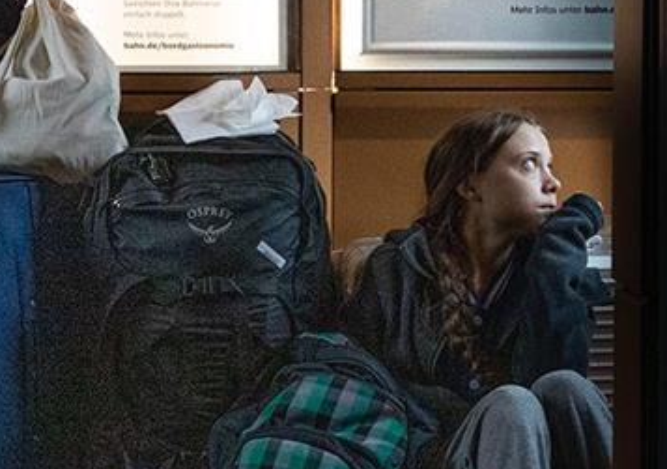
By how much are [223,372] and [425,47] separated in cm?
73

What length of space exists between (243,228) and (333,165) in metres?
0.32

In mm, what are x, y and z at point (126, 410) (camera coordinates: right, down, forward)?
(-376, 319, 3511)

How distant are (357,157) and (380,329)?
15.0 inches

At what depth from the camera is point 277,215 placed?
351cm

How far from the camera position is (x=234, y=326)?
11.4 ft

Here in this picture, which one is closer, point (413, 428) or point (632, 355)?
point (632, 355)

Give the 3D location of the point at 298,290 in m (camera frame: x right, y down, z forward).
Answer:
(-0.06, 0.10, 3.50)

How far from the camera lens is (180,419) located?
3.49 m

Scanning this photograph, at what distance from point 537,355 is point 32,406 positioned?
911 millimetres

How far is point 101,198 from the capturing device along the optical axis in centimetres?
346

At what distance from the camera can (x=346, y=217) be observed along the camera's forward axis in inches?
143

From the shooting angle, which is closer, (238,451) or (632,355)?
(632,355)

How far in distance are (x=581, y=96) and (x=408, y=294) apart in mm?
508

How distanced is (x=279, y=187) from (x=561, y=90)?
0.57m

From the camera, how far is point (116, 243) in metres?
3.47

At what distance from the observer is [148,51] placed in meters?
3.63

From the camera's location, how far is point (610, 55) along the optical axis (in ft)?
12.1

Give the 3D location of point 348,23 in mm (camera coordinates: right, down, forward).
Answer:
(28, -400, 3710)

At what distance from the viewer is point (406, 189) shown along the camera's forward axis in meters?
3.63
